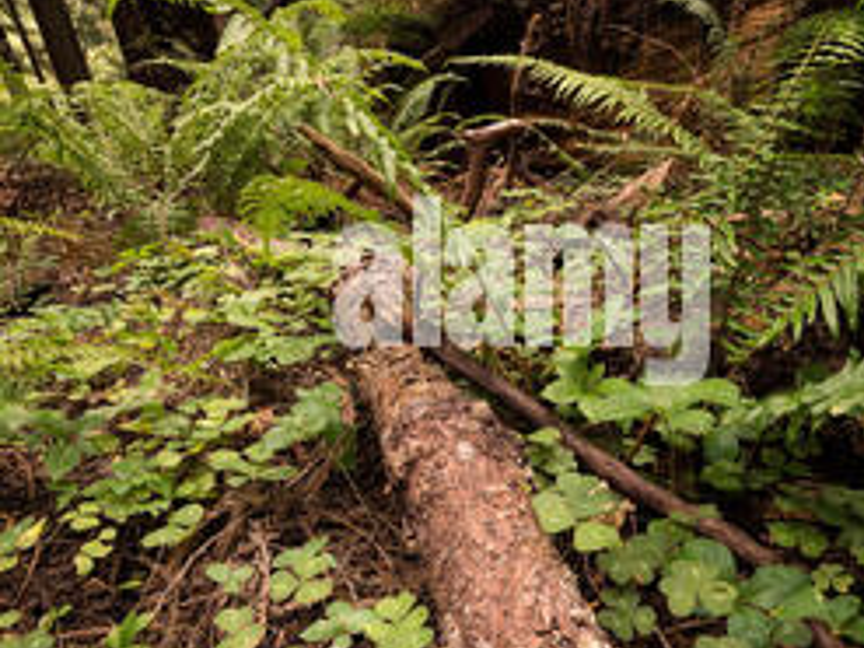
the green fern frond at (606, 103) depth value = 71.1 in
